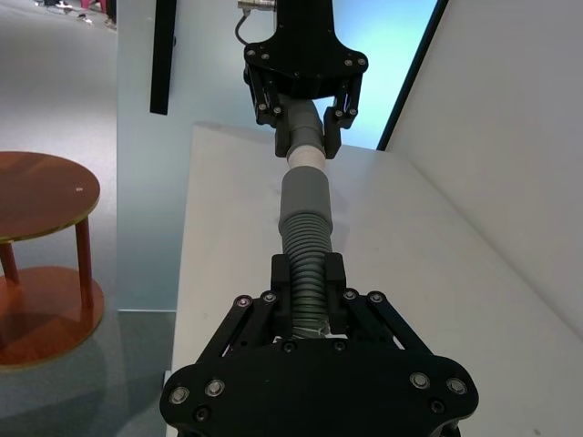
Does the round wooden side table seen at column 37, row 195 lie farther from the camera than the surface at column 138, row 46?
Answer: yes
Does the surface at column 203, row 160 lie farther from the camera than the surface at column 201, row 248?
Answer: yes
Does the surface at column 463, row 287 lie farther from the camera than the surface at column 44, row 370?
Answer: no
